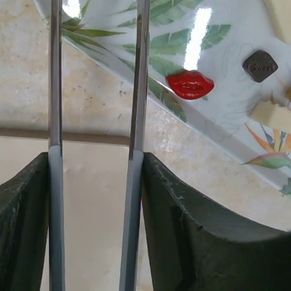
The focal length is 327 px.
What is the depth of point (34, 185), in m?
0.103
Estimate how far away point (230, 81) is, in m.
0.233
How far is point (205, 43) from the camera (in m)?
0.225
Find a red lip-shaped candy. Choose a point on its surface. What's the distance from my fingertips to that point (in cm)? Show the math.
Where the fingertips would meet: at (97, 157), depth ≈ 14.9 cm
Red lip-shaped candy: at (190, 84), depth ≈ 22.6 cm
Ahead = object depth - fingertip depth = 22.6 - 14.9 = 7.7 cm
Right of the fingertips ≈ 6.3 cm
Down from the fingertips ≈ -4.0 cm
Distance = √(ahead² + right² + down²) = √(7.7² + 6.3² + (-4.0)²) = 10.7 cm
